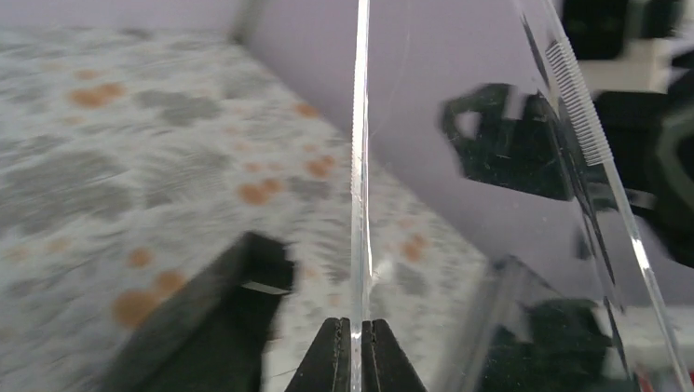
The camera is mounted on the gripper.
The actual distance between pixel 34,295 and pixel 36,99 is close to 0.265 metres.
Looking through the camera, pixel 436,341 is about 0.511 metres away.
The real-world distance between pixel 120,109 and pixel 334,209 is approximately 0.317 metres.
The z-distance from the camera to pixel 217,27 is 0.829 metres.
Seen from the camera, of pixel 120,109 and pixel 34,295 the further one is pixel 120,109.
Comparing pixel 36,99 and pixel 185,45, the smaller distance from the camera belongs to pixel 36,99.
